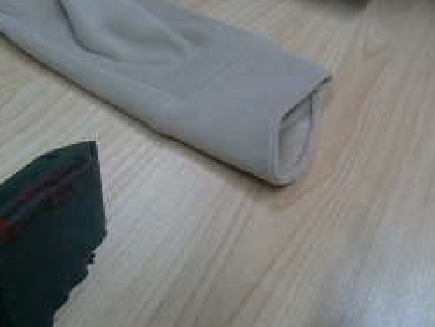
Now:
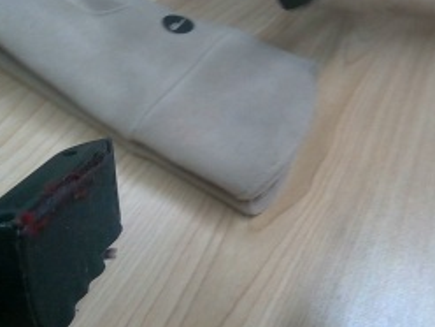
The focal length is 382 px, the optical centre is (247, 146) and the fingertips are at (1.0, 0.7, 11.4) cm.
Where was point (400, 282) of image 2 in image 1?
[428, 262]
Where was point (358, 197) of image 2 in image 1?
[382, 180]
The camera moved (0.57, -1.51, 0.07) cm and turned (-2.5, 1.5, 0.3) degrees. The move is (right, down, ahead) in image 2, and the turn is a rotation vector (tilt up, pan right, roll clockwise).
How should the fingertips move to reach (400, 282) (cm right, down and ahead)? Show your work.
In image 1: (428, 262)
Lens distortion: small
Without the rotation = (428, 262) rotated by (2.5, -1.5, -0.3) degrees = (414, 242)
Shift in y = 242 − 282 = -40 px
Pixels from centre = 242 − 146 = 96 px
Depth = (focal length × move down − pixels from centre × move ahead) ÷ shift = (382 × (-1.51) − 96 × 0.07) ÷ (-40) = (-576.82 − 6.72) ÷ (-40) = -583.54 ÷ (-40) = 14.6 cm
Right of the camera = (x − centre x) × depth ÷ focal length = (400 − 247) × 14.6 ÷ 382 = 5.8 cm
Down from the camera = (y − centre y) × depth ÷ focal length = (282 − 146) × 14.6 ÷ 382 = 5.2 cm
From the fingertips = (right, down, depth) − fingertips = (5.8, 5.2, 14.6) − (1.0, 0.7, 11.4) = (4.8, 4.5, 3.2) cm
Between the fingers? no
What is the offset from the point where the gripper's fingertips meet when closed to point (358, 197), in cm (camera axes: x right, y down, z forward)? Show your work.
In image 1: (382, 180)
Lens distortion: small
Without the rotation = (382, 180) rotated by (2.5, -1.5, -0.3) degrees = (371, 162)
Shift in y = 162 − 197 = -35 px
Pixels from centre = 162 − 146 = 16 px
Depth = (focal length × move down − pixels from centre × move ahead) ÷ shift = (382 × (-1.51) − 16 × 0.07) ÷ (-35) = (-576.82 − 1.12) ÷ (-35) = -577.94 ÷ (-35) = 16.5 cm
Right of the camera = (x − centre x) × depth ÷ focal length = (358 − 247) × 16.5 ÷ 382 = 4.8 cm
Down from the camera = (y − centre y) × depth ÷ focal length = (197 − 146) × 16.5 ÷ 382 = 2.2 cm
From the fingertips = (right, down, depth) − fingertips = (4.8, 2.2, 16.5) − (1.0, 0.7, 11.4) = (3.8, 1.5, 5.1) cm
Between the fingers? no
